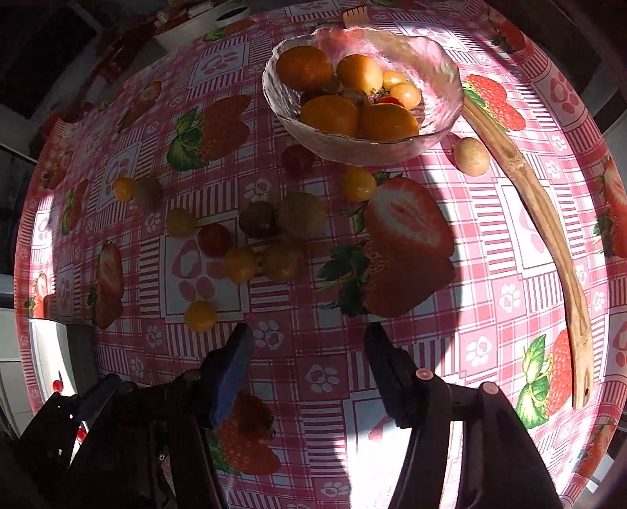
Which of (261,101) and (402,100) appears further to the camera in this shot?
(261,101)

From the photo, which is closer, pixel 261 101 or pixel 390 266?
pixel 390 266

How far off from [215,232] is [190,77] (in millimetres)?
228

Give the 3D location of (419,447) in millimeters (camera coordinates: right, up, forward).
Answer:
(26, -41, 39)

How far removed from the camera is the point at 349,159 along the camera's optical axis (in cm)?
12.1

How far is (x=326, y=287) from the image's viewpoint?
13.5 centimetres

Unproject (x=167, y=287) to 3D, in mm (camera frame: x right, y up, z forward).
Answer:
(-102, -15, 155)

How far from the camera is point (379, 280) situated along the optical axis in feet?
0.426

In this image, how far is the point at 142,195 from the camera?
150 millimetres

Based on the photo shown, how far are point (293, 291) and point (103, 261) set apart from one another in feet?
0.650

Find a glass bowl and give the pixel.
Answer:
(439,67)

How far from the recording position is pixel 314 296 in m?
0.135

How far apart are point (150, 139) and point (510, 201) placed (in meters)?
0.327

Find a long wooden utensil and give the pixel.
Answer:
[549,219]

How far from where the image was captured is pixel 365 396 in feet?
0.400

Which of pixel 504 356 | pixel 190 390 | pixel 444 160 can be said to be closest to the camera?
pixel 190 390

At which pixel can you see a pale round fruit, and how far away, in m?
(471, 157), 0.111 m

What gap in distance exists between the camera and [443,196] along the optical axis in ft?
0.423

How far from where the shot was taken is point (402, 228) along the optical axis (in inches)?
5.17

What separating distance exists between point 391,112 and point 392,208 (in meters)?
0.057
